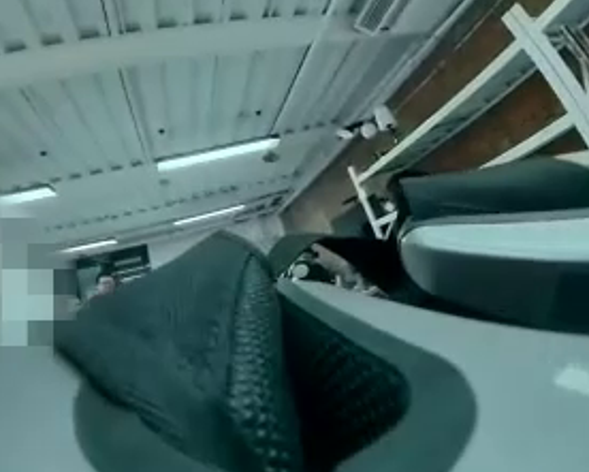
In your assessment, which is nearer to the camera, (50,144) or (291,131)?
(50,144)

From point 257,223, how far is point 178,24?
3984mm

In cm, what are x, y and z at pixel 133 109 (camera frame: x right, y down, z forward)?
(-135.3, -98.8, 233.9)

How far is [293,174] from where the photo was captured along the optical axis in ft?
17.365

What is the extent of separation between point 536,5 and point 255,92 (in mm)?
2359

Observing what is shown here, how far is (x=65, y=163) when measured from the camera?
279.0cm

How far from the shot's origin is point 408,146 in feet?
7.457

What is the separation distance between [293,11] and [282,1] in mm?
151

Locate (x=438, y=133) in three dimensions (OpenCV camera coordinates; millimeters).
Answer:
(1098, -708, 2264)

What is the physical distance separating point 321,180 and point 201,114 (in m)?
2.478

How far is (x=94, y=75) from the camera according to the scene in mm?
1777

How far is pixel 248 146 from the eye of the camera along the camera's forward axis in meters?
2.990

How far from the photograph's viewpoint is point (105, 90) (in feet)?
6.483

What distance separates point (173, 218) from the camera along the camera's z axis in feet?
15.963

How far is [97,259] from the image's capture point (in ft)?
15.982

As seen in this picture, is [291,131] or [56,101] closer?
[56,101]

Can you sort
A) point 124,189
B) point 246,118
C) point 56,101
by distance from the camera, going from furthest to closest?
point 124,189 > point 246,118 > point 56,101
